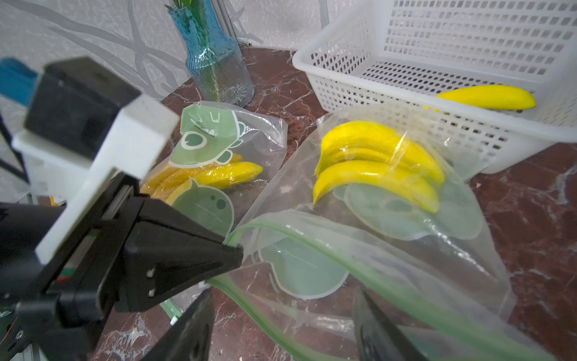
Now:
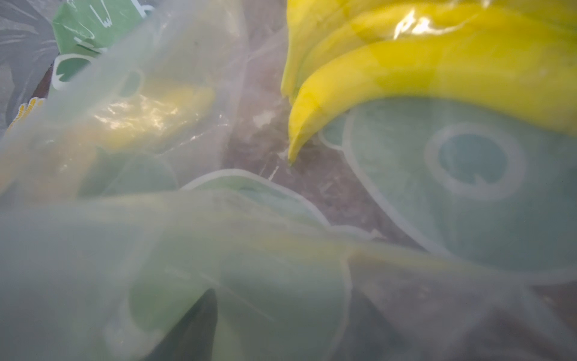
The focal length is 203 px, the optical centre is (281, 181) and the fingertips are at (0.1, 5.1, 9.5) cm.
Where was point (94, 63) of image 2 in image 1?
[204, 139]
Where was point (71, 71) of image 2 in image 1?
[192, 140]
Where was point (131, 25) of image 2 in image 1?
[228, 126]
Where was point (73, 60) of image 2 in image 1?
[193, 134]
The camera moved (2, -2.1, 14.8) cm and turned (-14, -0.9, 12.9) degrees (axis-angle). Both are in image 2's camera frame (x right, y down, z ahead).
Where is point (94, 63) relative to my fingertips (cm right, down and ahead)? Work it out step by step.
Same point in image 1: (204, 139)
Lens distortion: small
Corrected for the turn = (204, 139) rotated by (14, 0.9, -12.9) degrees = (188, 104)
Disparity in x = 188 - 94 = 94 px
Pixels from centre = 188 - 281 = -93 px
Depth = (focal length · move right - pixels from centre · move ahead) / disparity = (203 · 2 - (-93) · 14.8) / 94 = (406 - (-1376.4)) / 94 = 1782.4 / 94 = 19.0 cm
Right of the camera ≈ -17.6 cm
Down from the camera ≈ -10.4 cm
Offset = (right, down, depth) - fingertips = (-17.6, -10.4, 19.0) - (0.1, 5.1, 9.5) = (-17.7, -15.5, 9.5) cm
Between the fingers? no
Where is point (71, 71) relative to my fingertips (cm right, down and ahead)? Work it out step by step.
Same point in image 1: (192, 140)
Lens distortion: small
Corrected for the turn = (192, 140) rotated by (14, 0.9, -12.9) degrees = (177, 108)
Disparity in x = 177 - 71 = 106 px
Pixels from centre = 177 - 281 = -104 px
Depth = (focal length · move right - pixels from centre · move ahead) / disparity = (203 · 2 - (-104) · 14.8) / 106 = (406 - (-1539.2)) / 106 = 1945.2 / 106 = 18.4 cm
Right of the camera ≈ -19.1 cm
Down from the camera ≈ -9.4 cm
Offset = (right, down, depth) - fingertips = (-19.1, -9.4, 18.4) - (0.1, 5.1, 9.5) = (-19.2, -14.5, 8.9) cm
Between the fingers? no
